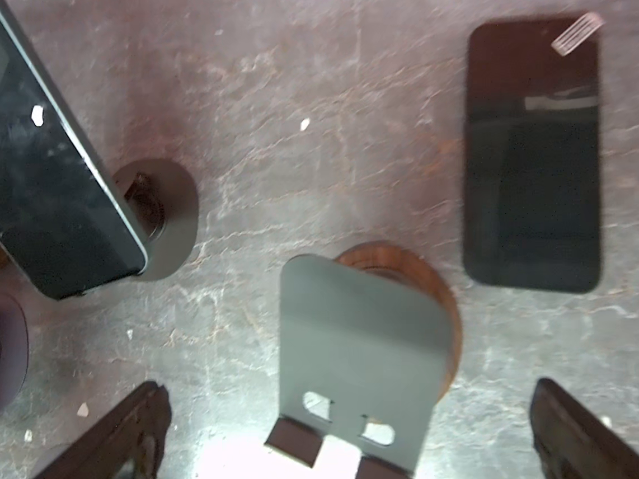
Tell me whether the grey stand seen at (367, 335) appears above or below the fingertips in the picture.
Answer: above
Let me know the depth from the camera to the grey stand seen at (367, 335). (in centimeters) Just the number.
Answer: 14.3
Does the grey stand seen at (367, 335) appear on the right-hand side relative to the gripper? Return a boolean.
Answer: true
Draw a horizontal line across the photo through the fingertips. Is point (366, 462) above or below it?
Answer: below
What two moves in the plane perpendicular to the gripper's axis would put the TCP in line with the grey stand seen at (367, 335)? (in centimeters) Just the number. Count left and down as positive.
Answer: -1.2, 2.3
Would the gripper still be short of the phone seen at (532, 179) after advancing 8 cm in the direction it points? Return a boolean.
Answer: true
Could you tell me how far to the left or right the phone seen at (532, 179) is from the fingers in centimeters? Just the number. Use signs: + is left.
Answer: -11.1
